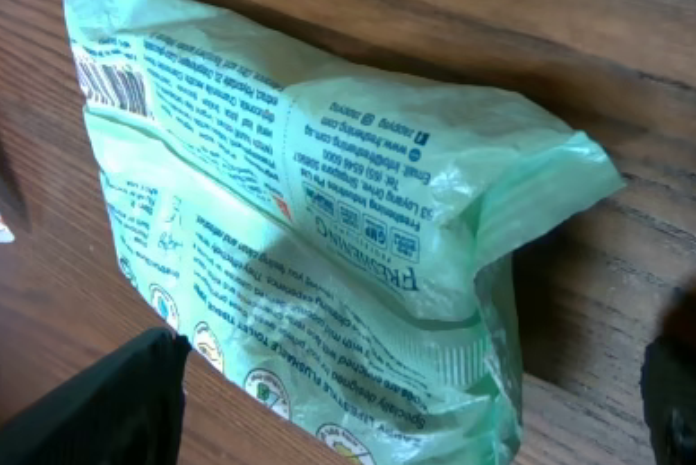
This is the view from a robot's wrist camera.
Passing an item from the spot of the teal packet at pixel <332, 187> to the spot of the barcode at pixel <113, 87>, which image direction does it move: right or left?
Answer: left
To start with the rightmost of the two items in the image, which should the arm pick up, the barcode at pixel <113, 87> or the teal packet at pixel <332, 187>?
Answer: the teal packet
